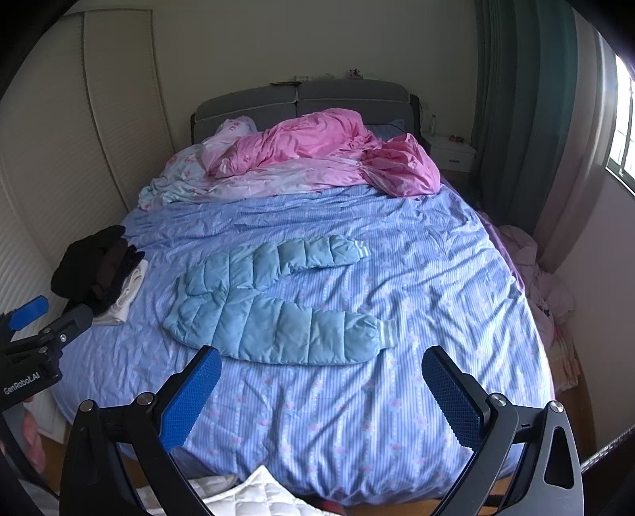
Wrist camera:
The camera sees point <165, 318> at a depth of 54.4 cm.
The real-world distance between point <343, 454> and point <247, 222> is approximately 69.0 cm.
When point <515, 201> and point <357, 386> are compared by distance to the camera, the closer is point <357, 386>.
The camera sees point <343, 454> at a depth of 34.0 cm.
